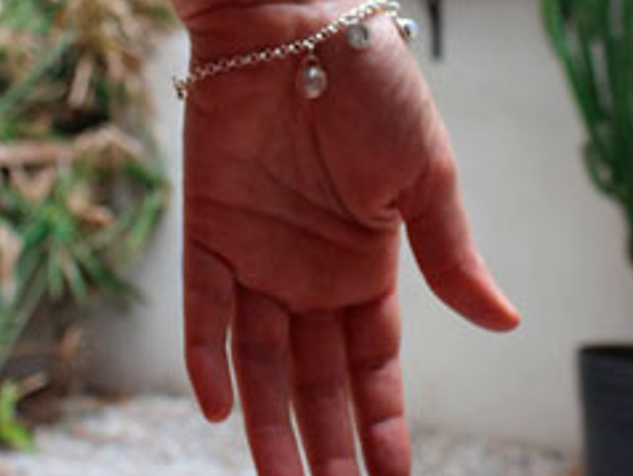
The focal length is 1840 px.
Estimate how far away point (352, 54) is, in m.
0.542
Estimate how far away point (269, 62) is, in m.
0.542
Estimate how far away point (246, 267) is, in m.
0.545
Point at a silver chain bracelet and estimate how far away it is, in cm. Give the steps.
Location: (307, 49)
Opposite edges: (174, 89), (413, 19)
Size in pixels = sqrt((413 - 174)^2 + (89 - 19)^2) = 249 px
Physical size ≈ 7.3 cm
Depth = focal length * physical size / size in pixels = 1840 * 7.3 / 249 = 53.9 cm
